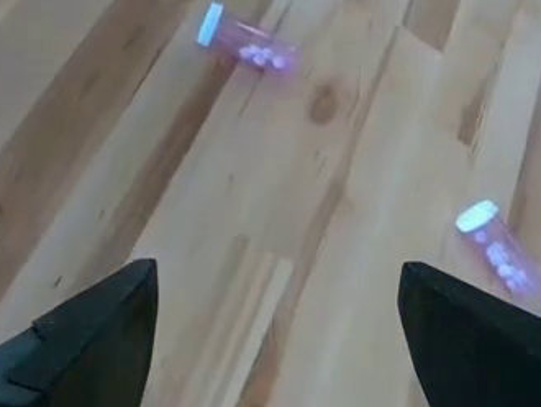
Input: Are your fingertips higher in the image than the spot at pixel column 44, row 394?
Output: Yes.
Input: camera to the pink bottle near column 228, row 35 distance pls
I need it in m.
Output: Maybe 0.351 meters.
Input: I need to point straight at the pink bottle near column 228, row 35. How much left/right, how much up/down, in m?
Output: 0.019 meters to the left and 0.034 meters up, then it's aligned.
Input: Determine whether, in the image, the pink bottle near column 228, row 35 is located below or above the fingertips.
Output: In the image, the pink bottle near column 228, row 35 is above the fingertips.
